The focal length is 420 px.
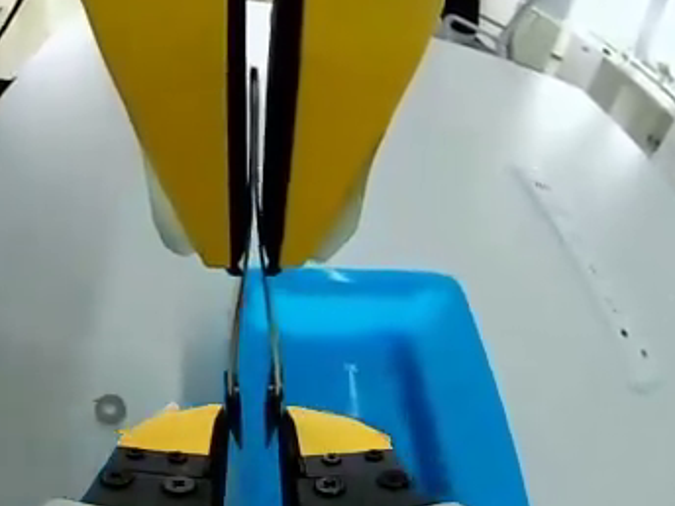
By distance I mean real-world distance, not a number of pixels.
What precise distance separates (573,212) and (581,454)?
0.30 metres

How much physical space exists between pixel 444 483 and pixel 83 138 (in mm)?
361

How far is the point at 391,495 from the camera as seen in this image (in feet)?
0.23

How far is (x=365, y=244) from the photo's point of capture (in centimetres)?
30.1

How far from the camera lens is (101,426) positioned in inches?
6.45

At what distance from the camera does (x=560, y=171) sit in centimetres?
50.1

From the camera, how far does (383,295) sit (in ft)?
0.72

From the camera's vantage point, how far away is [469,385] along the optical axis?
199 millimetres

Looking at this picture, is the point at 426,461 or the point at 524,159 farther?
the point at 524,159

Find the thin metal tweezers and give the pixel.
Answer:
(271, 334)

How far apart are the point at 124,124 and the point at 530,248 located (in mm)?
385

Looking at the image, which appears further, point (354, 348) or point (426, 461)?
point (354, 348)

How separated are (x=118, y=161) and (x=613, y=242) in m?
0.53

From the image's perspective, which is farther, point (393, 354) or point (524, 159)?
point (524, 159)

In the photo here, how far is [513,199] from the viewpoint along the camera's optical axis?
40.8cm

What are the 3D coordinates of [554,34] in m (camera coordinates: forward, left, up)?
(2.919, -2.000, 1.814)

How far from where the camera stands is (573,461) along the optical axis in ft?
0.73

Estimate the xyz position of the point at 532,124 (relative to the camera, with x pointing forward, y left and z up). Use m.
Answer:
(0.587, -0.318, 0.193)
